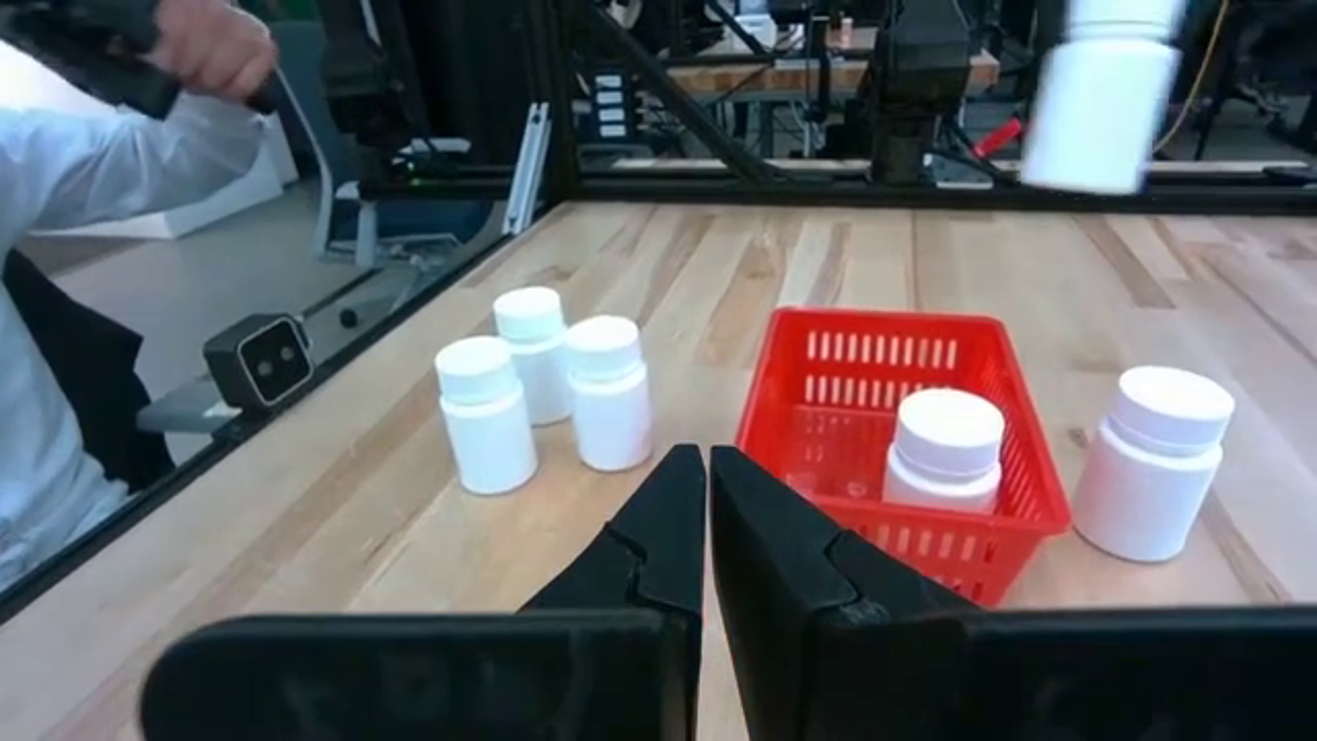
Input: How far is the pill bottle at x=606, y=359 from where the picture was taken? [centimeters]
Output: 31.2 cm
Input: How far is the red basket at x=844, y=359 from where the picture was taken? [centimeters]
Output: 35.7 cm
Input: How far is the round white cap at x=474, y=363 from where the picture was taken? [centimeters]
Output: 30.7 cm
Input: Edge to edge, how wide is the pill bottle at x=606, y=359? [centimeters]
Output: 3.7 cm
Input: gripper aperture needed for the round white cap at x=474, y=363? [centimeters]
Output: 3.3 cm
